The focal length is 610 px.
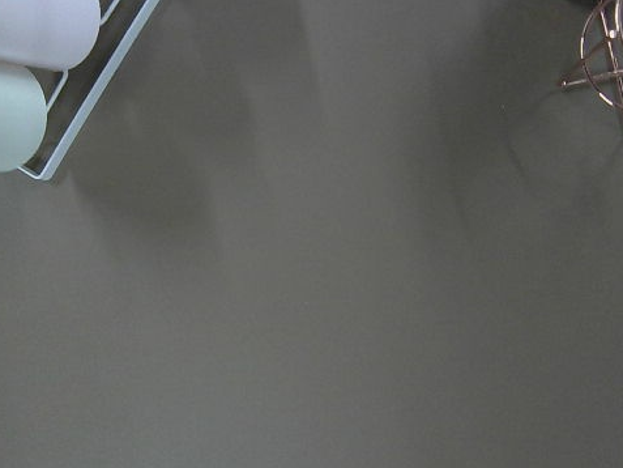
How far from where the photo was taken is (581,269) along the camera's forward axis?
0.443 metres

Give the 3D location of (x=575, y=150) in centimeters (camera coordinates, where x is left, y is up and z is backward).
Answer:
(-19.3, 6.1, -44.6)

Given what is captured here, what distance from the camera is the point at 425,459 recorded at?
45.4 centimetres

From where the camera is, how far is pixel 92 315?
490mm

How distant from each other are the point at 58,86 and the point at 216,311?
0.228 meters

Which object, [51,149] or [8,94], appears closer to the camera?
[8,94]

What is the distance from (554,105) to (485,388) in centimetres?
21.4

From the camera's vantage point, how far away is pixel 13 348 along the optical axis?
497 millimetres

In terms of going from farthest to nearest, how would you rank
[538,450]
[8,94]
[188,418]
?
[188,418] → [538,450] → [8,94]

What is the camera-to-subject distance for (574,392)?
17.42 inches

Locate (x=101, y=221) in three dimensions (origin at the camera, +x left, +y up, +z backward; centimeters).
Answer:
(17.1, 1.0, -49.1)

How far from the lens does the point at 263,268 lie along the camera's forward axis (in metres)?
0.473

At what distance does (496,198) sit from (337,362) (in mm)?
171

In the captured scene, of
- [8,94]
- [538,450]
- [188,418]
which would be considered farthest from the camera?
[188,418]

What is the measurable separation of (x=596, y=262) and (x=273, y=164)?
0.248 m

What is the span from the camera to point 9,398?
1.630 ft

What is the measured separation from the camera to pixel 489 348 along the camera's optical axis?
0.450 meters

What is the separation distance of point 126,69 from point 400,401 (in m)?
0.339

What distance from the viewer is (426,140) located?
459 mm

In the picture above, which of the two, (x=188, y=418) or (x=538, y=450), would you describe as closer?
(x=538, y=450)

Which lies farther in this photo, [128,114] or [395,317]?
[128,114]

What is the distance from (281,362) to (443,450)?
13.5cm

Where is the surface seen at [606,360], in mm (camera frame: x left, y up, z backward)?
(-210, -90, -440)
